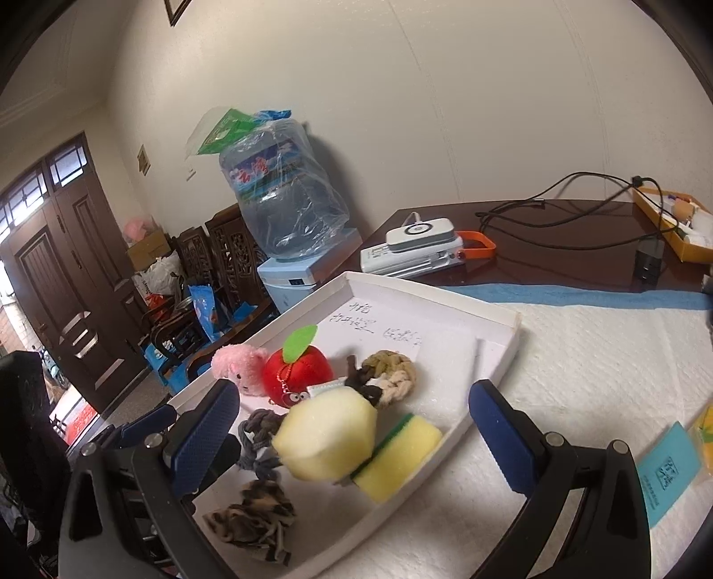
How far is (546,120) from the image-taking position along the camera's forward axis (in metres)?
0.39

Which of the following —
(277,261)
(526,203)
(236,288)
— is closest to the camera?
(526,203)

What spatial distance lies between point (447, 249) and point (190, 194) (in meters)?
1.58

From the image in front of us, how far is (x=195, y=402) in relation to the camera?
278mm

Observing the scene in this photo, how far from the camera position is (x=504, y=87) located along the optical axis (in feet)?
1.29

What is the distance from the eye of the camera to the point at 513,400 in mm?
182

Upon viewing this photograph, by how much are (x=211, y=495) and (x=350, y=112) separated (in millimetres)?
839

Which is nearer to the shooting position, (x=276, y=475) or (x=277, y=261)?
(x=276, y=475)

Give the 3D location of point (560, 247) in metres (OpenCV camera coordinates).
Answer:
(0.306, -0.079, 0.315)

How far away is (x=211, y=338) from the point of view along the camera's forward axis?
3.461 feet

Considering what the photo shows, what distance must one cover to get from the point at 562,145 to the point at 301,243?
2.318ft

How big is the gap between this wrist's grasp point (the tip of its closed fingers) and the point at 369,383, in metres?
0.08

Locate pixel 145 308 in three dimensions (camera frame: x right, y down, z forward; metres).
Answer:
(-2.061, 0.075, 2.154)

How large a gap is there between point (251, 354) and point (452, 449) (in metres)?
0.21

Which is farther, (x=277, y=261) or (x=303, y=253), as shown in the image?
(x=277, y=261)

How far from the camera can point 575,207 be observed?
1.325ft

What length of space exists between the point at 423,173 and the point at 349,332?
0.52 m

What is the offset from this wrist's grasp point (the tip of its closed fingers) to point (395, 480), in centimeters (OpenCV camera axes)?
(2.3, 6.6, 0.2)

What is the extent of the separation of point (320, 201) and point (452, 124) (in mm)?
398

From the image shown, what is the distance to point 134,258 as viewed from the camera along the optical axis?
1694 mm

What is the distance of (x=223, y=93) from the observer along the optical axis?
0.77 meters

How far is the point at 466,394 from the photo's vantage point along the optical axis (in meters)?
0.19

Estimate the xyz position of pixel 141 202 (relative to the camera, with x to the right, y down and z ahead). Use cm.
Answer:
(-200.1, -93.0, 189.7)

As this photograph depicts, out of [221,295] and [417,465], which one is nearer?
[417,465]

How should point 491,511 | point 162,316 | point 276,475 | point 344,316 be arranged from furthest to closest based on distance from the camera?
point 162,316 > point 344,316 > point 276,475 > point 491,511

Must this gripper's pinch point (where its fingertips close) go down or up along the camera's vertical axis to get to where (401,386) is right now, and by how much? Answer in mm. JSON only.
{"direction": "down", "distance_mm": 25}

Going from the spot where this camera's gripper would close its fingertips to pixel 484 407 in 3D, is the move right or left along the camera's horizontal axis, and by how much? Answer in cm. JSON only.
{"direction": "right", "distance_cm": 5.0}
